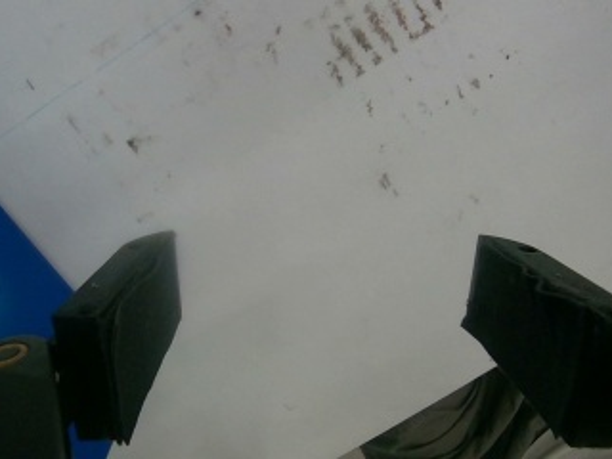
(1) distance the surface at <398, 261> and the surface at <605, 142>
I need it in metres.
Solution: Around 0.147 meters
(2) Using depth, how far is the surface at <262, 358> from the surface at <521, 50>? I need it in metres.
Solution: Around 0.241 meters
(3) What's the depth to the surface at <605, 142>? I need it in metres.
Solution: Around 0.267 meters
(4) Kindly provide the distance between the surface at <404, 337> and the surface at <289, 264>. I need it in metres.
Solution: Around 0.096 meters
